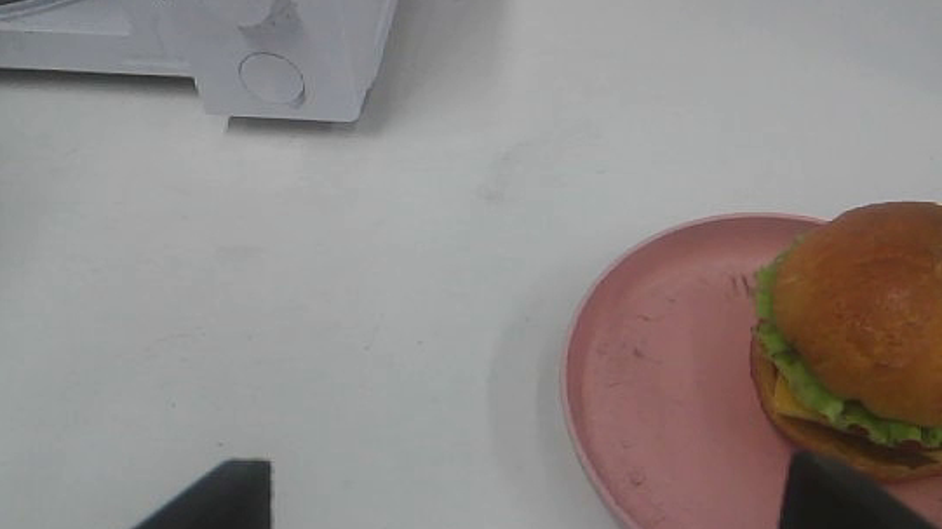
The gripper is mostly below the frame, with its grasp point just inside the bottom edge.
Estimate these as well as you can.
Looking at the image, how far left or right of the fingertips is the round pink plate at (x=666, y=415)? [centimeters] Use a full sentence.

To line the gripper up with the round pink plate at (x=666, y=415), it needs to move 7.0 cm to the right.

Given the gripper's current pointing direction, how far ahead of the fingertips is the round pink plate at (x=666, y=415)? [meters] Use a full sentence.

Counting only the direction the gripper points, the round pink plate at (x=666, y=415) is ahead of the jaw tips by 0.252 m.

